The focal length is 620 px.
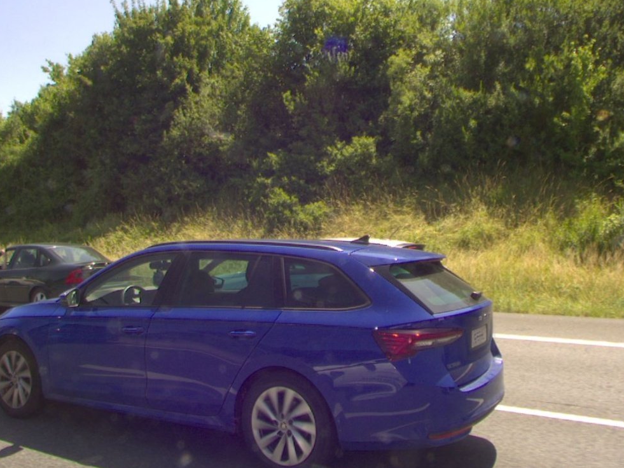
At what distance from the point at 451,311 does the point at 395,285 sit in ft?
1.20

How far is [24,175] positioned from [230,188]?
1179cm

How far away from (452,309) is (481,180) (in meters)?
17.9

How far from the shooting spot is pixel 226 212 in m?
24.7

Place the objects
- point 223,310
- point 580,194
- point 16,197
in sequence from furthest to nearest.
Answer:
point 16,197 > point 580,194 > point 223,310

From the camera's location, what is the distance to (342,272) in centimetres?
408

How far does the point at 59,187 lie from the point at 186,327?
2838 cm

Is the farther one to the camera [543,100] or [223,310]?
[543,100]

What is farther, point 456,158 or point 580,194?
point 456,158

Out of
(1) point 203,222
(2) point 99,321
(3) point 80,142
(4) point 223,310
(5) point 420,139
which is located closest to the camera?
(4) point 223,310

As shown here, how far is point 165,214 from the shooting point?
2567cm

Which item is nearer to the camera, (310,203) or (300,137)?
(310,203)

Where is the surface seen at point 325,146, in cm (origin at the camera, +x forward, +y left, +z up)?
(2375, -50, 320)

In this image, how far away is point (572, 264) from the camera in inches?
562

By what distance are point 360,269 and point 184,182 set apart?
22.4 meters

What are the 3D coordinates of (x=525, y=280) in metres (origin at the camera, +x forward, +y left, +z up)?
(14.40, -4.81, -1.02)

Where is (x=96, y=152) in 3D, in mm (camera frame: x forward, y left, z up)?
(28478, 10005, 3618)

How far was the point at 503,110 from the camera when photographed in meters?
21.1

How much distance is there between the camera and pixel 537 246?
16802 mm

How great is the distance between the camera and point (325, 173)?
23028 mm

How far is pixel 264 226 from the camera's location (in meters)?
22.7

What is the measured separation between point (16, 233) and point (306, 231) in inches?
625

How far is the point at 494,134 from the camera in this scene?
21622 mm
